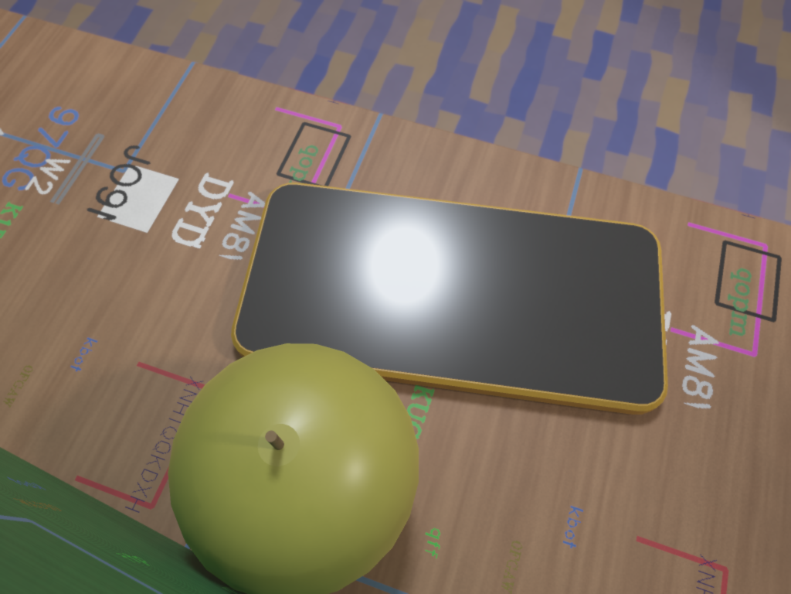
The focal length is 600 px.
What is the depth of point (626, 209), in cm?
24.1
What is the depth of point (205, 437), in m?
0.145
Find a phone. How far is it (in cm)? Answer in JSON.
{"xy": [462, 295], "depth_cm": 21.6}
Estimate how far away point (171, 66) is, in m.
0.271
